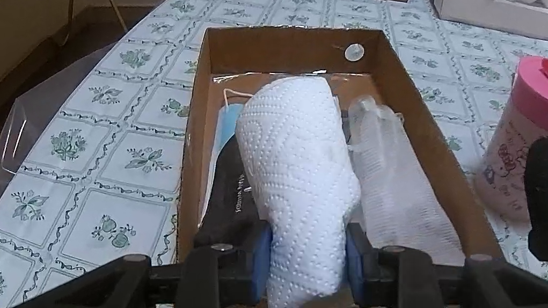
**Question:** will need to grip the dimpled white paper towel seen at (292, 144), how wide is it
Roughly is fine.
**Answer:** 4 centimetres

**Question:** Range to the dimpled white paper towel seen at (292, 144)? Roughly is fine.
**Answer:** 17 centimetres

